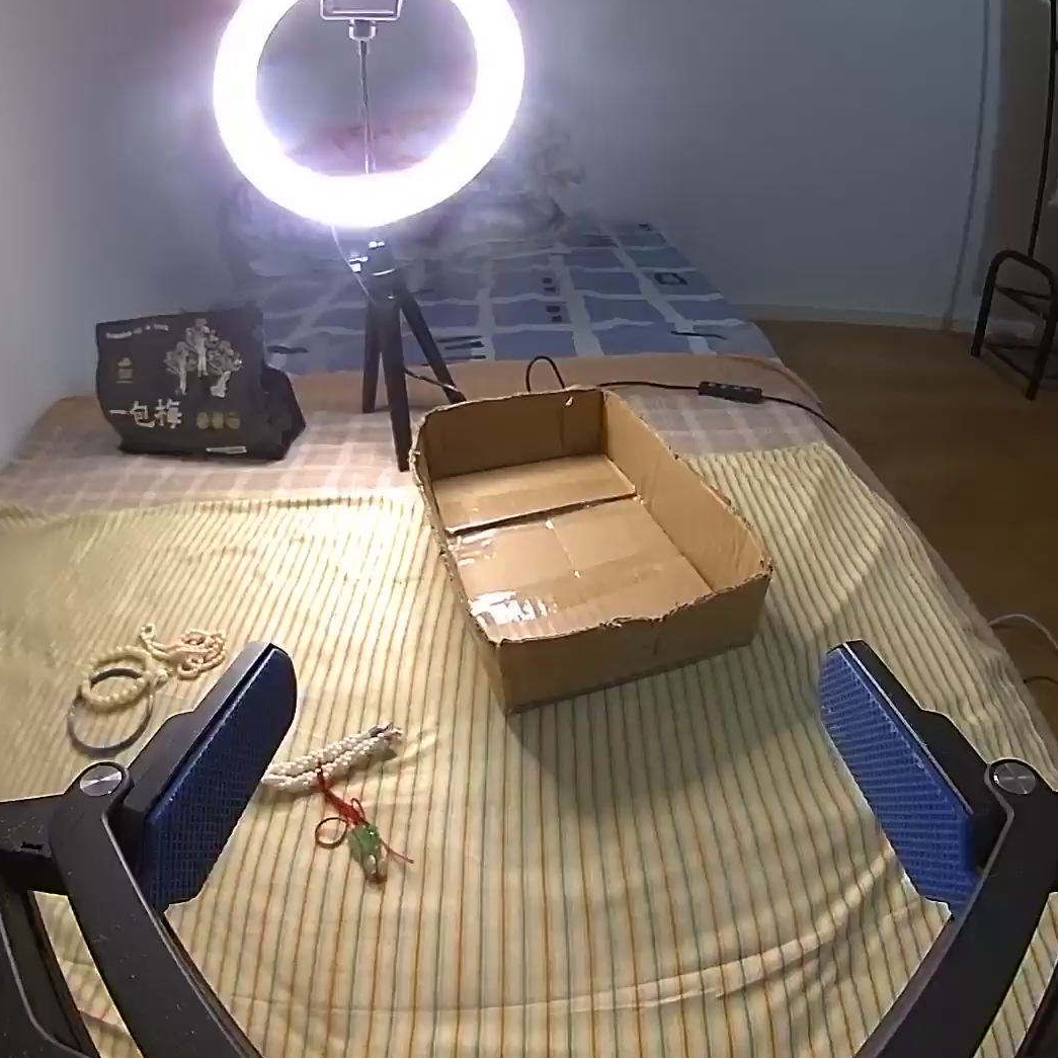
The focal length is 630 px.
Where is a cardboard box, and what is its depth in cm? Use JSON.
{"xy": [595, 562], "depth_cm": 43.0}
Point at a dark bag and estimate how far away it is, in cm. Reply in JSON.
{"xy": [184, 384], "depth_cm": 53.7}
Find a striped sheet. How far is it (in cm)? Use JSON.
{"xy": [651, 896], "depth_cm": 23.4}
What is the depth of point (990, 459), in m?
1.184
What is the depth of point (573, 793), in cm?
28.5
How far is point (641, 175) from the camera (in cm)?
164.3
